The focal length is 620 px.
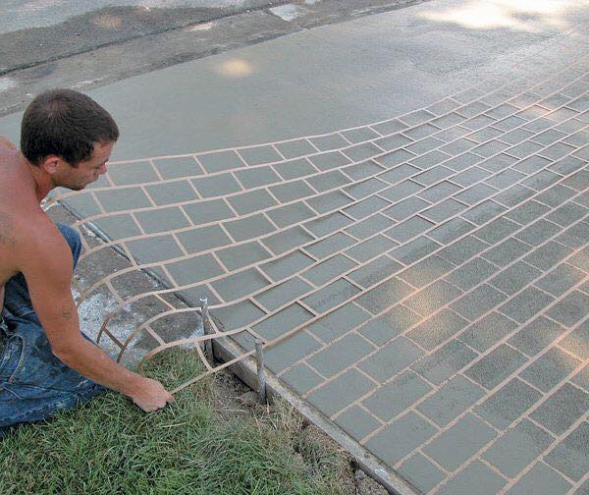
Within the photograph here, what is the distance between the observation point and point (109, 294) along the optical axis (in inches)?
115

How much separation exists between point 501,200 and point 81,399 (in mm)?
2614

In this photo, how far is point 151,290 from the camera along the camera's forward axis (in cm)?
299

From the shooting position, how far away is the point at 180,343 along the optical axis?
2520 mm

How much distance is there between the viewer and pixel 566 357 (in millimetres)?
2688

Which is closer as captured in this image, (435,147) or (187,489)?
(187,489)

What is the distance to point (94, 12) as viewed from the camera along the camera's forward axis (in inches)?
258

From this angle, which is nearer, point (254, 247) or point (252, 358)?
point (252, 358)

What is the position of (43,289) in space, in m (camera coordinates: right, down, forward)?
(-0.77, 0.13, 1.90)

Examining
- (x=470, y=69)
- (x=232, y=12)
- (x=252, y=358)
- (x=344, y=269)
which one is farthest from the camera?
(x=232, y=12)

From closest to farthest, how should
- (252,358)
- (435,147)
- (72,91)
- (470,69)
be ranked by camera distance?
(72,91)
(252,358)
(435,147)
(470,69)

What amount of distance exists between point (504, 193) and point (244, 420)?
2.26 m

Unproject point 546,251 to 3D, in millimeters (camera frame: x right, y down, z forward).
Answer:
(1347, 24, 3312)

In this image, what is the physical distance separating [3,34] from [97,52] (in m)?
1.12

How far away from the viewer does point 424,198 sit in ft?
12.2

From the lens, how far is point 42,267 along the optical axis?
1.86 metres

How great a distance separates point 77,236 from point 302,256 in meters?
1.17

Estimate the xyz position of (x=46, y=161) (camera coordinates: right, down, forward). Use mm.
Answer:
(-770, -267, 1923)

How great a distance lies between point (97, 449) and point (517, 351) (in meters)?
1.77

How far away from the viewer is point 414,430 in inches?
92.7

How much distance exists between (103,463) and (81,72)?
3997 mm

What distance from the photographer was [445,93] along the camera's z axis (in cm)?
500

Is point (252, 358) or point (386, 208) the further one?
point (386, 208)
